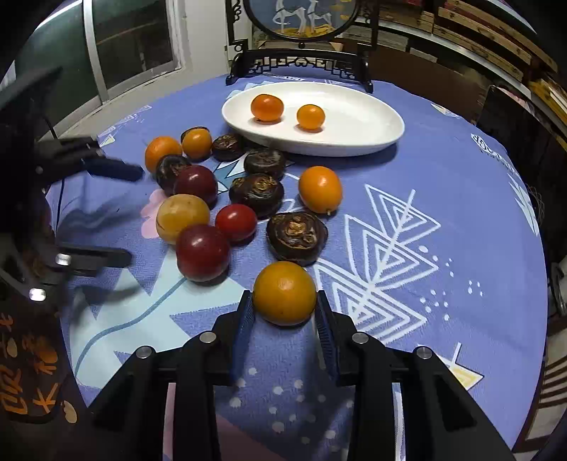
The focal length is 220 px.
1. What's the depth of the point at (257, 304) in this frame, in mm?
115 mm
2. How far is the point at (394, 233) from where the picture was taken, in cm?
17 cm
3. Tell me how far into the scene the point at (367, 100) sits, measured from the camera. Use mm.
300 mm
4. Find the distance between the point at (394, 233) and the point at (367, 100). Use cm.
27 cm
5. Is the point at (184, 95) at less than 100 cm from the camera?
yes
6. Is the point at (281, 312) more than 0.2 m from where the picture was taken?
no
